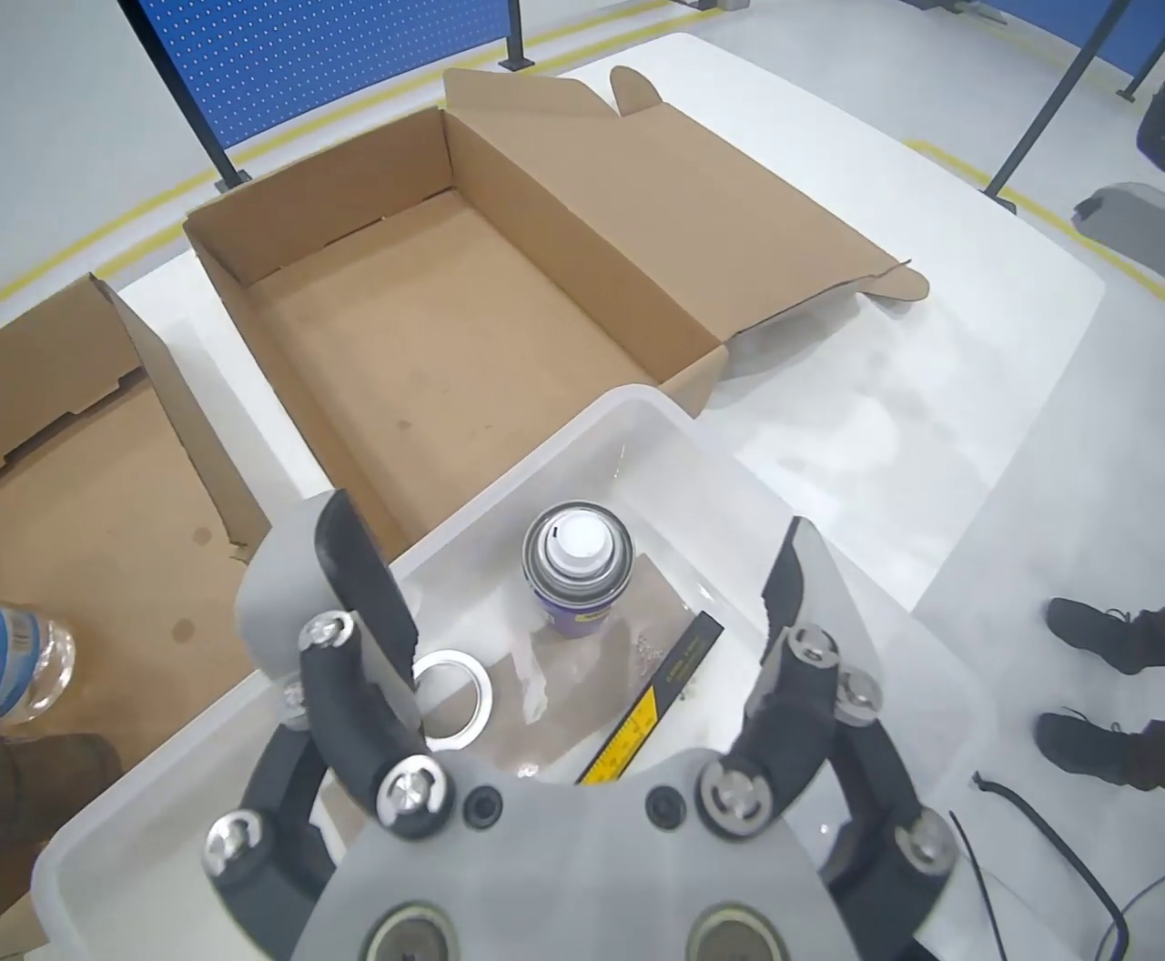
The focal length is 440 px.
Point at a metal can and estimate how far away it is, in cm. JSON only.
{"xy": [576, 549], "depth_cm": 14.7}
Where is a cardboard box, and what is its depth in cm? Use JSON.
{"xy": [434, 288], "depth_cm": 34.3}
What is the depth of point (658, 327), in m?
0.28
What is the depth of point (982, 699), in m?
0.15
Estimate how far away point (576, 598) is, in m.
0.16
